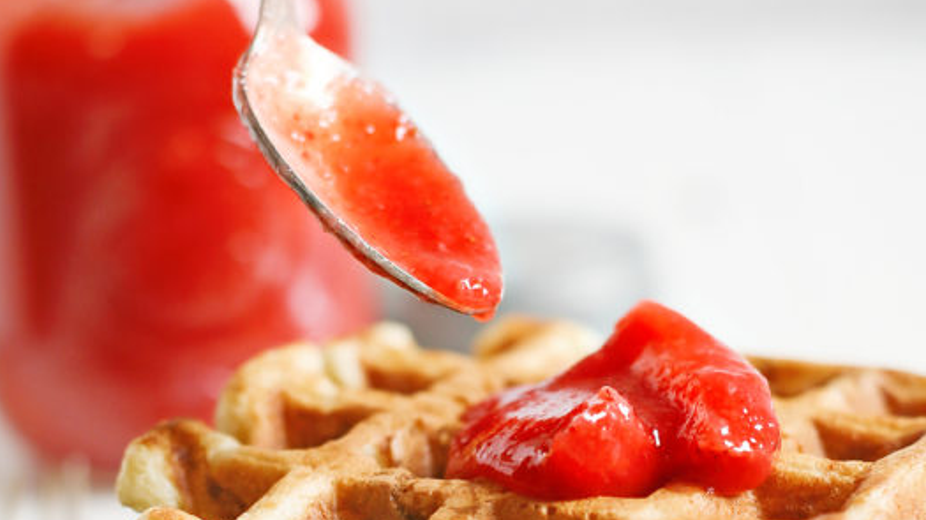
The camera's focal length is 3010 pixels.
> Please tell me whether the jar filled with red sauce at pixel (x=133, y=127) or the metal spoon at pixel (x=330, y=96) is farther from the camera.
The jar filled with red sauce.
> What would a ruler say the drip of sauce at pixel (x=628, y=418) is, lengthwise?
4.6 cm.
